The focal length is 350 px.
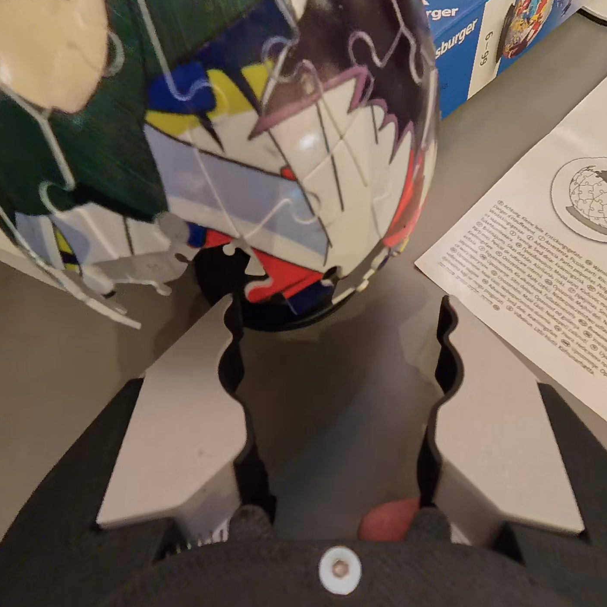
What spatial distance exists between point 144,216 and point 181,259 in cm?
1.3

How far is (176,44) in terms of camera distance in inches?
2.23

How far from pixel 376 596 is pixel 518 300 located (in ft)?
0.469

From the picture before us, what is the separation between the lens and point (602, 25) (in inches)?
7.78

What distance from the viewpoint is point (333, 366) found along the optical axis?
0.155 metres

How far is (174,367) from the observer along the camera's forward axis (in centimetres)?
9.5

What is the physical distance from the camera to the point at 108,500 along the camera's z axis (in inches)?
2.48

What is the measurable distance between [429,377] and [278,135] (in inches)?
4.65

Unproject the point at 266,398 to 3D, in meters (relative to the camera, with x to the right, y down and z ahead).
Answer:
(-0.016, 0.044, 0.156)

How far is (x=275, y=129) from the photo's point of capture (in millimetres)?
62

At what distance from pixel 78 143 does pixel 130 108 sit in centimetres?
1.0

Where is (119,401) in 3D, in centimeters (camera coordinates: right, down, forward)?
(-4.3, 2.4, 8.6)

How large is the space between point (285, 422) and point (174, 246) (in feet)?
0.338

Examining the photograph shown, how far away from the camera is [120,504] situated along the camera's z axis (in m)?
0.062

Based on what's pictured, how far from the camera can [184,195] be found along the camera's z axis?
64mm

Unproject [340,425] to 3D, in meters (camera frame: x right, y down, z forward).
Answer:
(0.017, 0.053, 0.145)

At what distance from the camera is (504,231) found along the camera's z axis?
0.162 m

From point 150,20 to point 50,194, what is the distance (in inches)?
1.24
